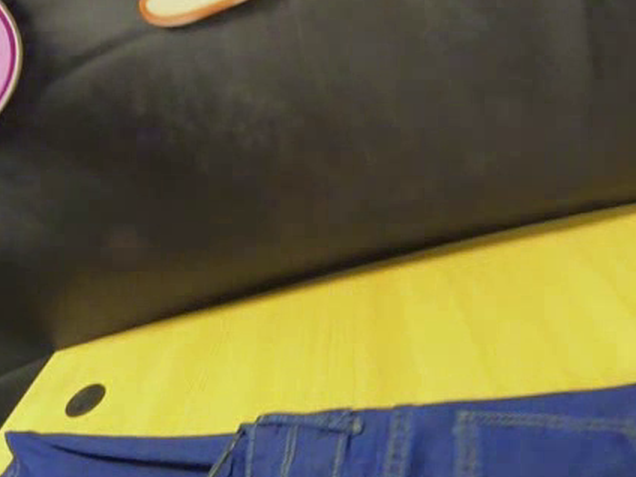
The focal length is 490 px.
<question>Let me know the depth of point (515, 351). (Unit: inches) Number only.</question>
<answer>13.0</answer>
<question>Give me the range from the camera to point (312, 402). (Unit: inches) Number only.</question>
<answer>13.0</answer>
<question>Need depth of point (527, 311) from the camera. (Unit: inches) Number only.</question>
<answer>14.6</answer>
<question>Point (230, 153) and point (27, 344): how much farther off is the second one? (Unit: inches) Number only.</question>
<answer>3.1</answer>
